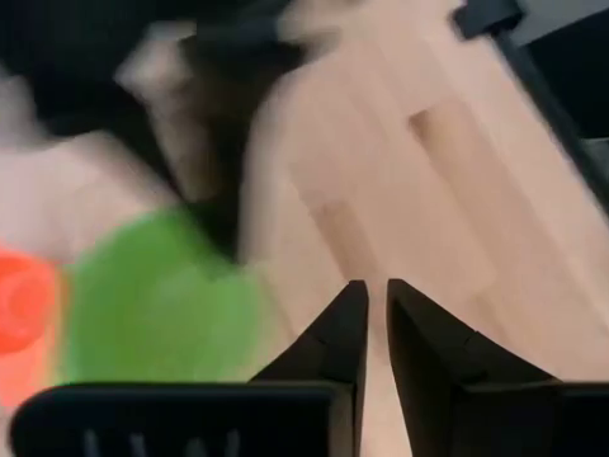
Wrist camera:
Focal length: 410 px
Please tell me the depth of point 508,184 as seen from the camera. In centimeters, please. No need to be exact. 27 centimeters
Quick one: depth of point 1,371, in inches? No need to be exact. 10 inches
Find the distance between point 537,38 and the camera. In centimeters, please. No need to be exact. 29 centimeters
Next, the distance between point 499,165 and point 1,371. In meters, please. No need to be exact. 0.33 meters
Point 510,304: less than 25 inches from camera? yes
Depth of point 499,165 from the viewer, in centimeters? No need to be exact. 27 centimeters
